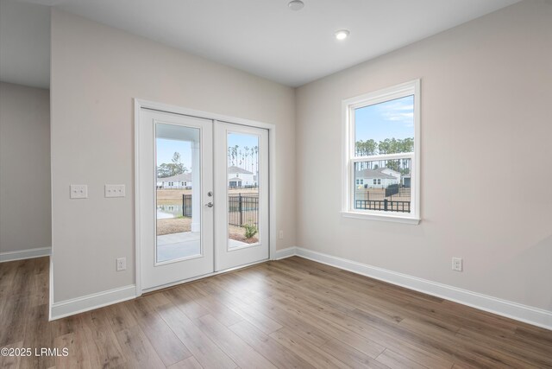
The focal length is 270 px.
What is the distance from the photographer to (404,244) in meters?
3.16

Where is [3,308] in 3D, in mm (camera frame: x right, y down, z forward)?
(-2665, 1216, 2637)

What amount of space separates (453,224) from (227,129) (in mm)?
2926

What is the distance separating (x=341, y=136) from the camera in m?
3.81

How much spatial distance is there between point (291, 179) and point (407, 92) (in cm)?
211

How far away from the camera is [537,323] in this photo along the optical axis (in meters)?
2.29

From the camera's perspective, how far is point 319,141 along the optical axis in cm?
414

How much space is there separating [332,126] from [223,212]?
199 cm

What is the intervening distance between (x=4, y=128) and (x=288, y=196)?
184 inches

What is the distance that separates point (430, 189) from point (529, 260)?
3.27 ft

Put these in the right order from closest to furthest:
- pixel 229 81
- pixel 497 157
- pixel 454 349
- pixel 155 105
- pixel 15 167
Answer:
pixel 454 349
pixel 497 157
pixel 155 105
pixel 229 81
pixel 15 167

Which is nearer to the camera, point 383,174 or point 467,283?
point 467,283

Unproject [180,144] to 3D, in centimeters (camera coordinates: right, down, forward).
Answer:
(-117, -49, 330)

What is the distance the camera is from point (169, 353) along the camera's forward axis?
1949 mm

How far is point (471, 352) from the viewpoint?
76.8 inches

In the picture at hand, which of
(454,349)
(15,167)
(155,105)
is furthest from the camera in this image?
(15,167)

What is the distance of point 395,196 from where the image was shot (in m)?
3.32

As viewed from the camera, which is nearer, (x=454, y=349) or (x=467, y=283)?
(x=454, y=349)

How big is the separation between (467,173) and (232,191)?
278cm

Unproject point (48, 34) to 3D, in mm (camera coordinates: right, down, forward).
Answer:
(-2489, -1634, 2949)

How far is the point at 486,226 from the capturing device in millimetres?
2578

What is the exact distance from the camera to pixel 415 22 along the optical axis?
266cm

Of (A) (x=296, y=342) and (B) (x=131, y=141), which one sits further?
(B) (x=131, y=141)
